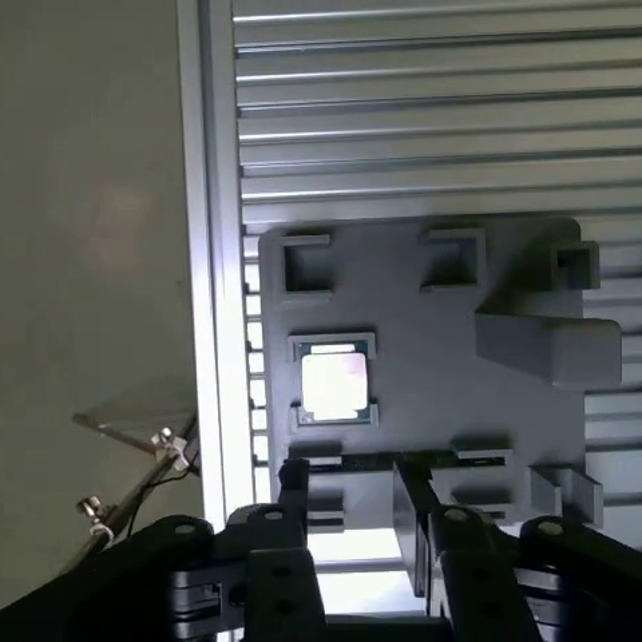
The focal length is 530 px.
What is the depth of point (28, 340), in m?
1.232
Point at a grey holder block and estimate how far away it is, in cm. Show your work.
Location: (573, 353)
Edge pixels: (546, 381), (550, 317)
Span in the image = √((550 - 546)² + (381 - 317)²) = 64 px
Real span ≈ 2.8 cm
Depth = focal length · real span / span in the image = 530 · 2.8 / 64 = 23.2 cm
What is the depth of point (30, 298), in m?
1.230
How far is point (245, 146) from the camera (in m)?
0.354
